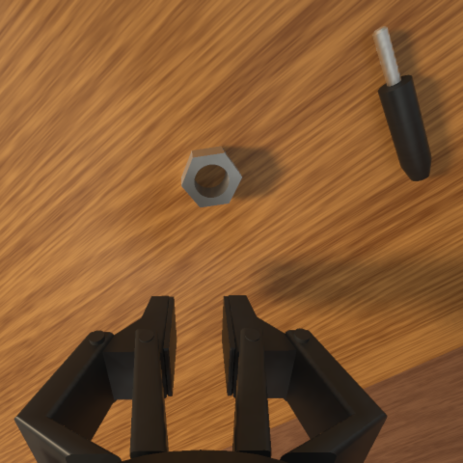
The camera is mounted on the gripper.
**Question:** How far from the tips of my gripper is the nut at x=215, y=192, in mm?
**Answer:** Approx. 50 mm

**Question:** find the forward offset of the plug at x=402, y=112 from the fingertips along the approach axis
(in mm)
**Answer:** Approx. 19 mm

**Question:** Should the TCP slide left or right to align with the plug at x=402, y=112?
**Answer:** Right

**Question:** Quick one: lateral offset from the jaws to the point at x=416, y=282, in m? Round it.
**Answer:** Right 0.11 m

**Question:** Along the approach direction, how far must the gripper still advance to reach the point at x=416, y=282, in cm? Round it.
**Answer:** Approx. 3 cm

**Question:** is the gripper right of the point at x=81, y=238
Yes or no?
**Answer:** Yes

